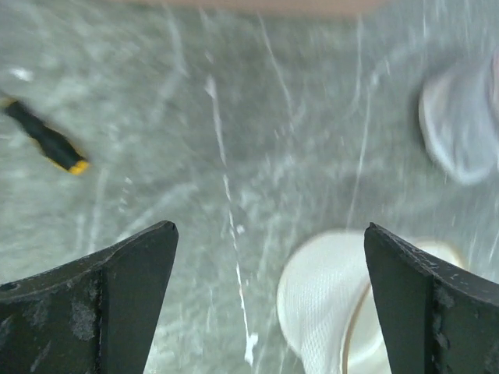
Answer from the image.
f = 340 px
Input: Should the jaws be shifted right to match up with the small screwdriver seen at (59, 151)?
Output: nope
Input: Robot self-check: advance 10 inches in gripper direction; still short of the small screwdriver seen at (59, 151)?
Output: nope
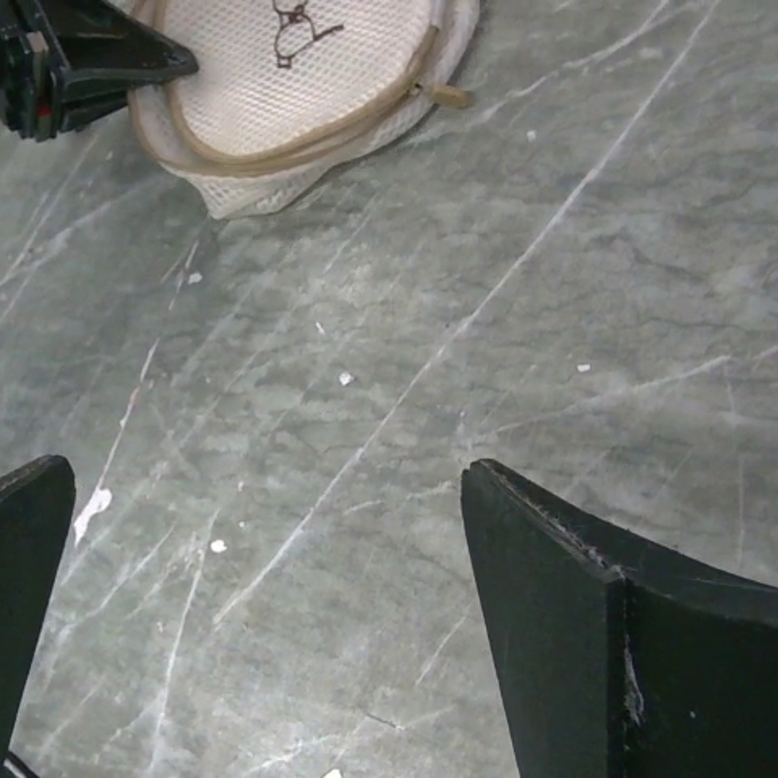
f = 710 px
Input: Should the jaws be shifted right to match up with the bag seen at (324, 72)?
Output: yep
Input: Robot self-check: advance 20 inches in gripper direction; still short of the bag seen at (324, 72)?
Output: nope
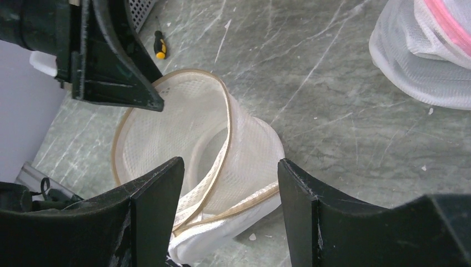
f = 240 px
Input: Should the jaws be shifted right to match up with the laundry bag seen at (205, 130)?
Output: nope
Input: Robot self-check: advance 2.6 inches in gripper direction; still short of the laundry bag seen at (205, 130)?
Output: yep
